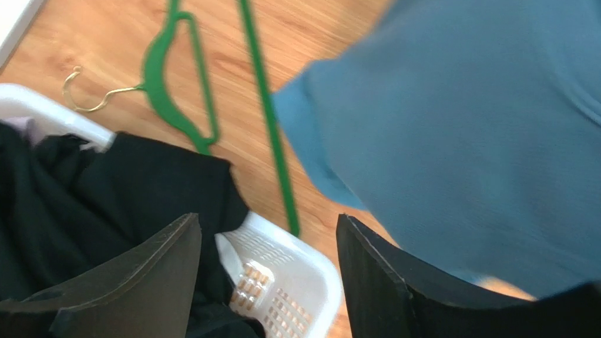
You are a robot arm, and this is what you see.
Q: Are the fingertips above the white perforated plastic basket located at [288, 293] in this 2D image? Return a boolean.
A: True.
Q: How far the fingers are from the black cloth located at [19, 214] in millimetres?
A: 202 millimetres.
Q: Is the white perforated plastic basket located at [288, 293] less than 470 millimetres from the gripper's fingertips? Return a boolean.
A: True
